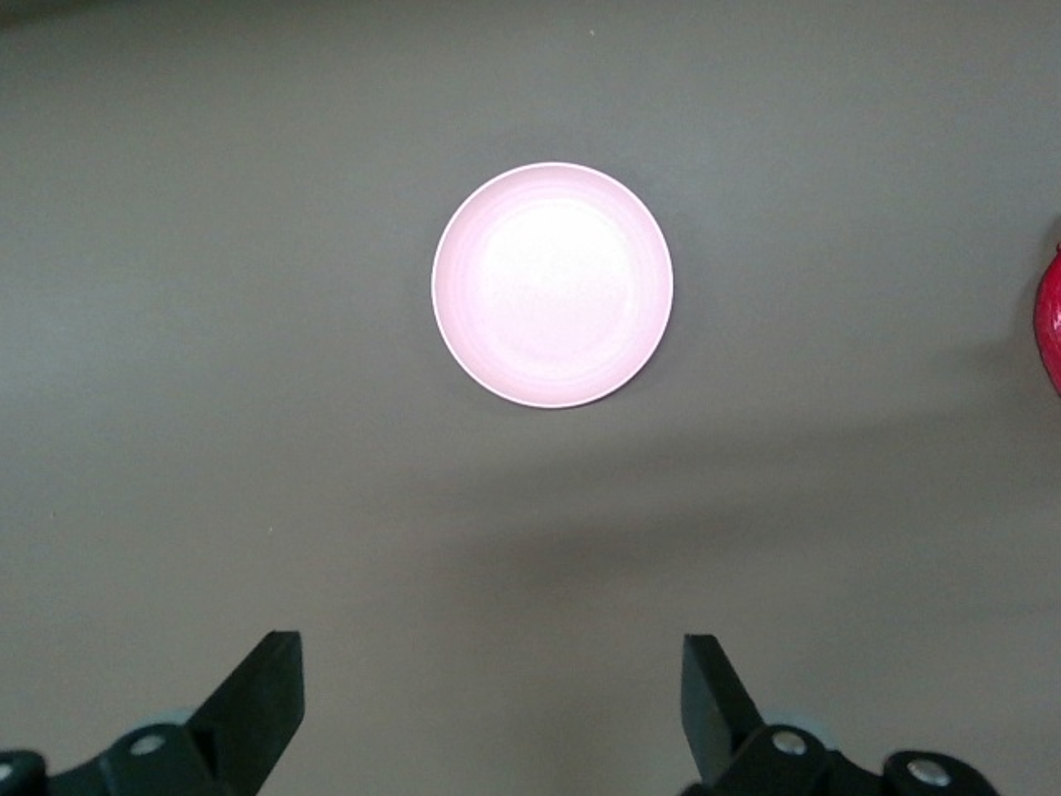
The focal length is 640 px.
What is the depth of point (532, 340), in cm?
54.5
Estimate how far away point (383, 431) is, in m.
0.576
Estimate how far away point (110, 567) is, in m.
0.619
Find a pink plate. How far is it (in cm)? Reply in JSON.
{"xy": [551, 281], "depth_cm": 53.8}
